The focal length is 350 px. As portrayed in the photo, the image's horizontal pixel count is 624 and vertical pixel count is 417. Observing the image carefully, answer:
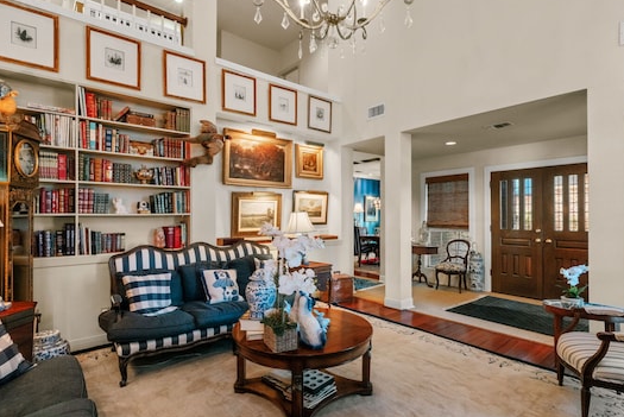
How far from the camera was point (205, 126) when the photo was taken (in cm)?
414

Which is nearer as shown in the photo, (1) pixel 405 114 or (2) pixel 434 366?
(2) pixel 434 366

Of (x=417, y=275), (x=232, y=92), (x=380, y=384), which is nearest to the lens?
(x=380, y=384)

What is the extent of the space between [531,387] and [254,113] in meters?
4.30

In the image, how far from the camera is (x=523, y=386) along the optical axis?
2581 millimetres

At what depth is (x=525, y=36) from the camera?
3.66 metres

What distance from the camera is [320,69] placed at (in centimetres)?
668

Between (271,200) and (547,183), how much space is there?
4.33 meters

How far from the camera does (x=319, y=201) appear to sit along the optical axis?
5702mm

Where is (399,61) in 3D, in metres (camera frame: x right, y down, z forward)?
(1.25, -2.09, 4.91)

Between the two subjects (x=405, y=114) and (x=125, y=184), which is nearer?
(x=125, y=184)

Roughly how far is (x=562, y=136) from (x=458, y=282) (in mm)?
3008

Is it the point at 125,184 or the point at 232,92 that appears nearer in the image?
the point at 125,184

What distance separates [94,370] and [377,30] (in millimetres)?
5492

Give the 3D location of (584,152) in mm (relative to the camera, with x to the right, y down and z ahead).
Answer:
(3976, -814, 4973)

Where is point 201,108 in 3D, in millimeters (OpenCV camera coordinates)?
(-1358, -1231, 4317)

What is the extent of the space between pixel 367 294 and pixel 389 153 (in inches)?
93.5

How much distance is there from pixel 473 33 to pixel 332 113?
2.35 metres

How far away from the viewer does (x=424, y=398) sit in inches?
95.0

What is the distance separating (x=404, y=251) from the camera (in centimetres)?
487

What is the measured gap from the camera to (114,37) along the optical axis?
12.2 ft

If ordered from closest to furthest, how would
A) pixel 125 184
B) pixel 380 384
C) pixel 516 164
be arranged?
pixel 380 384, pixel 125 184, pixel 516 164

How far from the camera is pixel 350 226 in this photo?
5892mm
